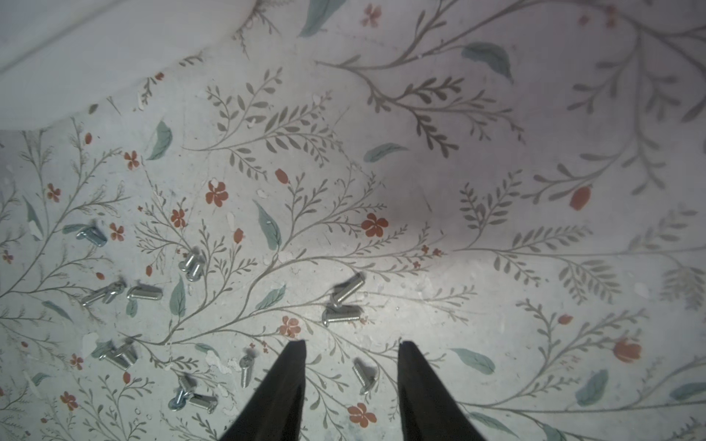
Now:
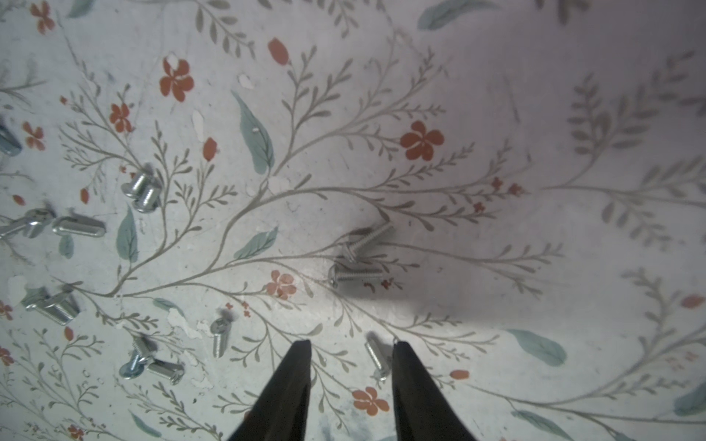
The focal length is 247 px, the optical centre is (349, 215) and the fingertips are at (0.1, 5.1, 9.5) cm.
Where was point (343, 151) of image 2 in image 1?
[326, 233]
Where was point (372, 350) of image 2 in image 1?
[358, 372]
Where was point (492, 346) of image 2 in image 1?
[442, 362]
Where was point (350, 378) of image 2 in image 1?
[345, 396]
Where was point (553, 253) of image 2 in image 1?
[469, 292]
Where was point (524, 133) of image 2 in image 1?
[436, 218]
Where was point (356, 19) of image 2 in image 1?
[327, 157]
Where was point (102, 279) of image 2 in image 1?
[157, 331]
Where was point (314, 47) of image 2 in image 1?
[303, 173]
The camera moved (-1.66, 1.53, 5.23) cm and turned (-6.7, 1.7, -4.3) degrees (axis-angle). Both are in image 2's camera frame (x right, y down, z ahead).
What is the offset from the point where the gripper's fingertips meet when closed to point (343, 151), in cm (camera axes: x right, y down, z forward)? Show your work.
In image 1: (326, 233)
Lens distortion: small, but non-square pixels can throw off triangulation
Depth: about 10.0 cm
Right of the camera: about -0.2 cm
Down from the camera: about -2.4 cm
From the fingertips = (right, down, depth) - fingertips = (-0.2, -2.4, 10.0) - (0.1, 5.1, 9.5) = (-0.3, -7.5, 0.5) cm
Between the fingers? no
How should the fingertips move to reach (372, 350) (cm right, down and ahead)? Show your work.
In image 1: (358, 372)
Lens distortion: small
Without the rotation = (358, 372) rotated by (6.7, -1.7, 4.3) degrees = (340, 334)
Disparity in x = 340 - 372 = -32 px
Pixels from centre = 340 - 349 = -9 px
Depth = (focal length * move right - pixels from centre * move ahead) / disparity = (247 * (-1.66) - (-9) * 5.23) / (-32) = (-410.02 - (-47.07)) / (-32) = -362.95 / (-32) = 11.3 cm
Right of the camera: about 1.0 cm
Down from the camera: about 5.8 cm
From the fingertips = (right, down, depth) - fingertips = (1.0, 5.8, 11.3) - (0.1, 5.1, 9.5) = (0.9, 0.7, 1.8) cm
Between the fingers? maybe
